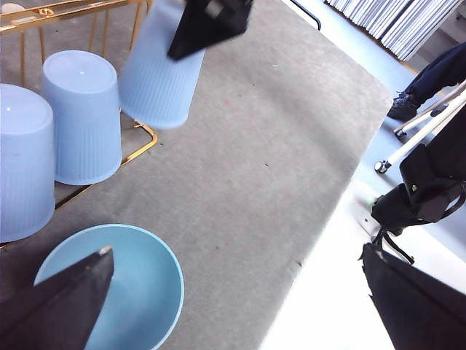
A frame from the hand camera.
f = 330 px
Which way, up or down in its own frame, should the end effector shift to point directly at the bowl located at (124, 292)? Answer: Down
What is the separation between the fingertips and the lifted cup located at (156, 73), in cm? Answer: 25.7 cm
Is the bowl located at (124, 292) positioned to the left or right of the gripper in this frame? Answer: Left
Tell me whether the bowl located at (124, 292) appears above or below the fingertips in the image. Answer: Below
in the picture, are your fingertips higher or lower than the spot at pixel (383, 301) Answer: Higher
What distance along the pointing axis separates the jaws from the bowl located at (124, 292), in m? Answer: 0.159 m
